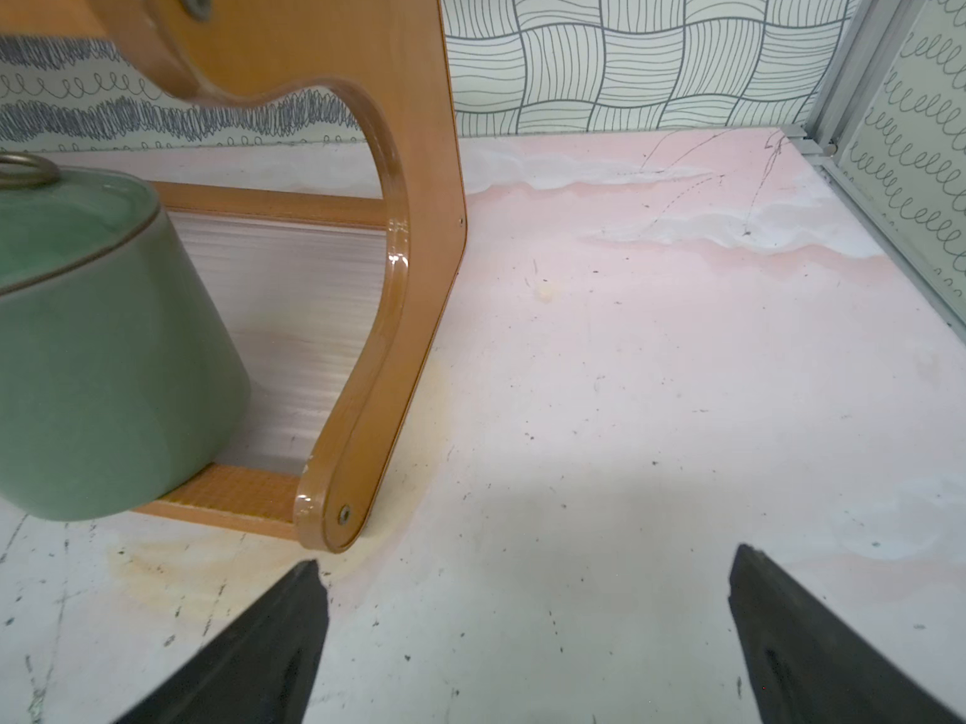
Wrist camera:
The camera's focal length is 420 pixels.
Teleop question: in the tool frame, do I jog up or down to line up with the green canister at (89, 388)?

up

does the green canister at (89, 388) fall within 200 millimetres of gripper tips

yes

